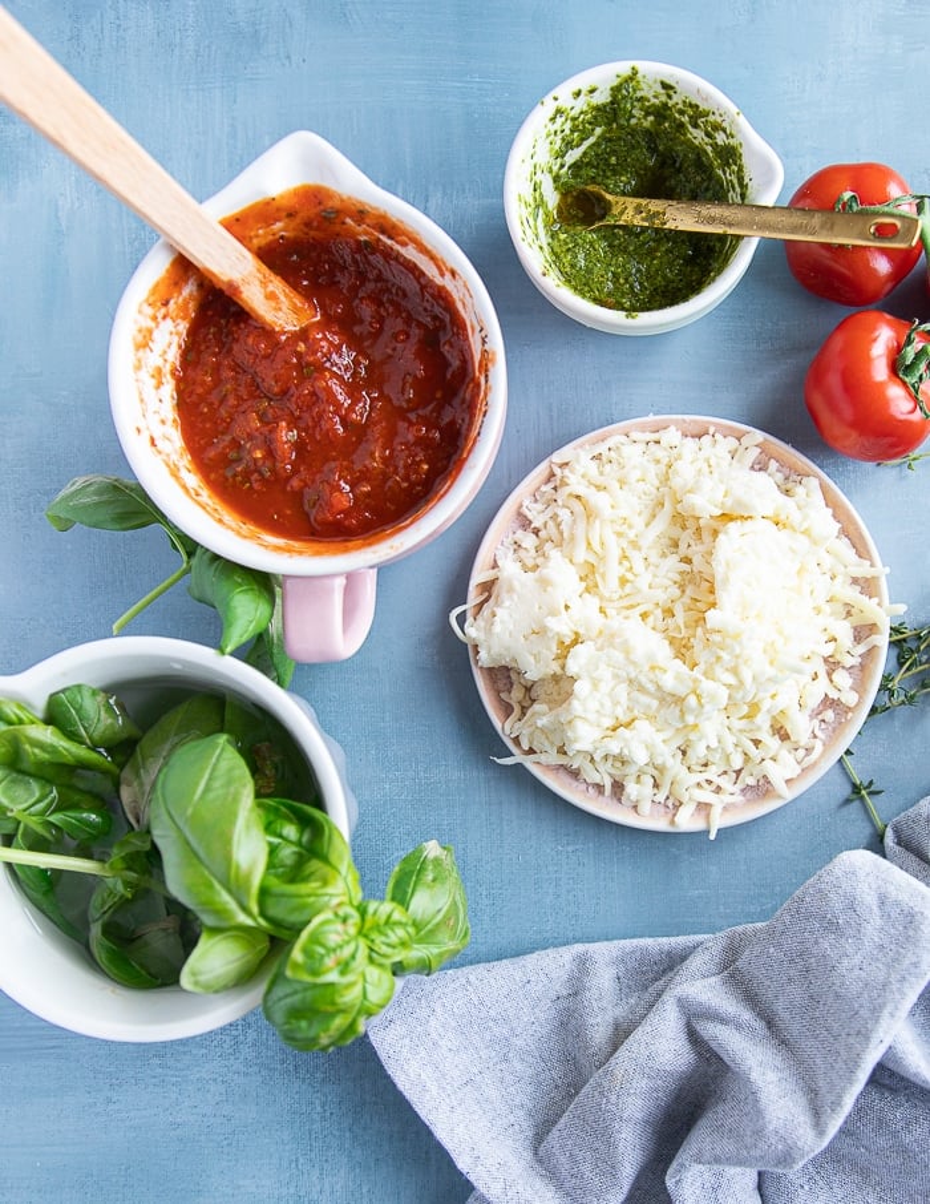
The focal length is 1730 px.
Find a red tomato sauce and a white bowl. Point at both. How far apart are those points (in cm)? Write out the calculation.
Red tomato sauce: pixel (330, 388), depth ≈ 53.9 cm
White bowl: pixel (172, 457), depth ≈ 54.4 cm
Gap in the image plane ≈ 5.4 cm
Depth gap = 54.4 − 53.9 = 0.5 cm
Total distance = √(gap in the image plane² + depth gap²) = √(5.4² + 0.5²) = 5.4 cm
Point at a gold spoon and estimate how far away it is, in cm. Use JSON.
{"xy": [739, 219], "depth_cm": 58.3}
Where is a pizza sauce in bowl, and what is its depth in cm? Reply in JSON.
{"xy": [315, 394], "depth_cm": 53.7}
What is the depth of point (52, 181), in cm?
64.7
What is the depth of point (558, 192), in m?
0.62
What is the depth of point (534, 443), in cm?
63.8
